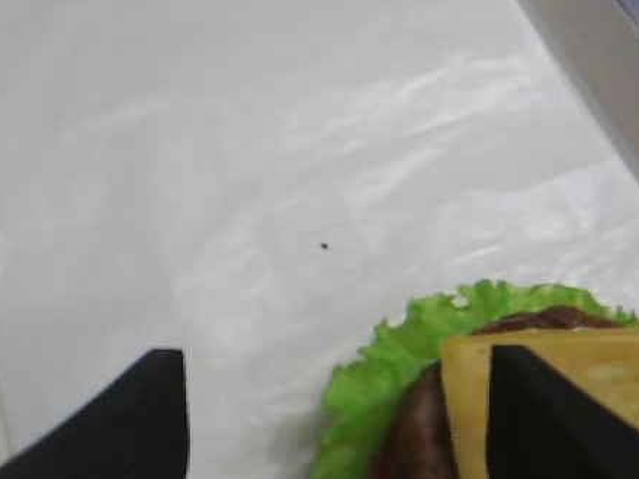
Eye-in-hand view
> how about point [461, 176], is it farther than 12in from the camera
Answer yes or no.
No.
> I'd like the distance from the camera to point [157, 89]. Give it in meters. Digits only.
0.231
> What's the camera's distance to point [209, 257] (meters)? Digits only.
0.208
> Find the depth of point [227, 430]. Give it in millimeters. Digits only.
188
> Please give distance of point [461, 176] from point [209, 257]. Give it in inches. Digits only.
3.3
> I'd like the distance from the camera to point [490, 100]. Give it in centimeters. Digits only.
24.3
